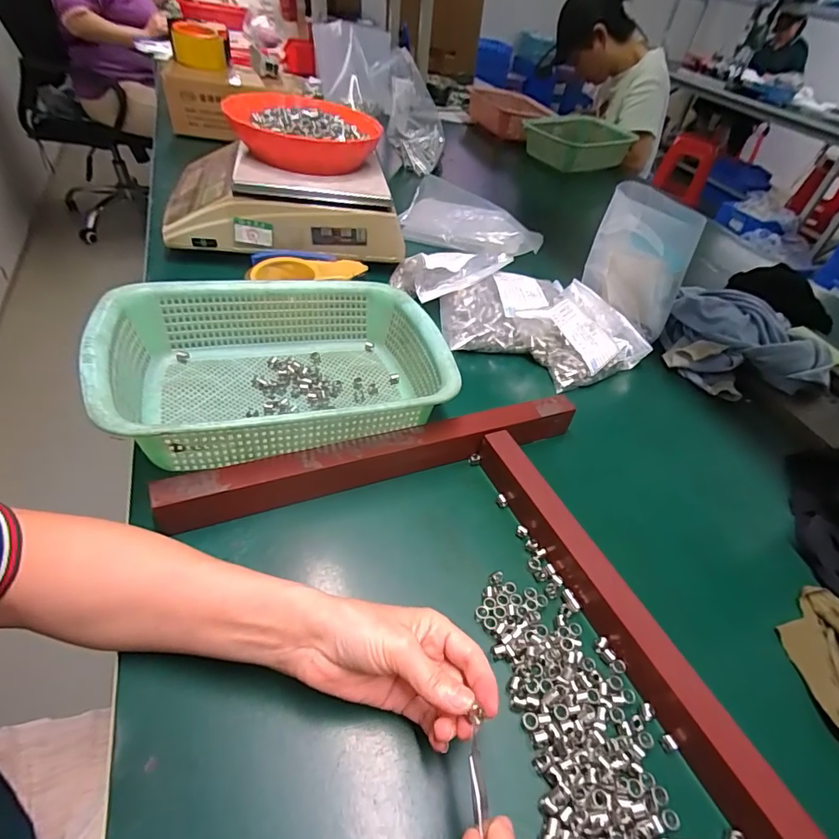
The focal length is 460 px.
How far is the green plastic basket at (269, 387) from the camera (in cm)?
44.7
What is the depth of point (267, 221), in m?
0.679
